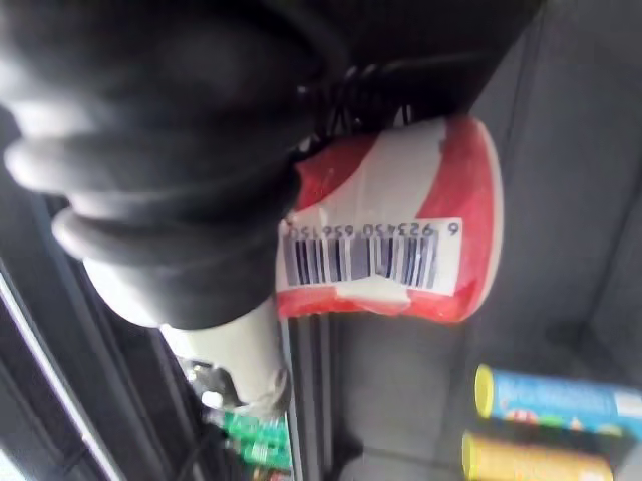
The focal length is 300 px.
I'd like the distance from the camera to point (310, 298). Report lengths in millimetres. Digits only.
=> 94
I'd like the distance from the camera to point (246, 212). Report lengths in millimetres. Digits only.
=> 61
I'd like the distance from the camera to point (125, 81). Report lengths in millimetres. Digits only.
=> 41
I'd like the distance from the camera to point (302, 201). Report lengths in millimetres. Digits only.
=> 85
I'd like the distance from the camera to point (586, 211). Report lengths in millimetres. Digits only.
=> 426
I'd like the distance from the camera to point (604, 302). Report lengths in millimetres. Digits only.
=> 450
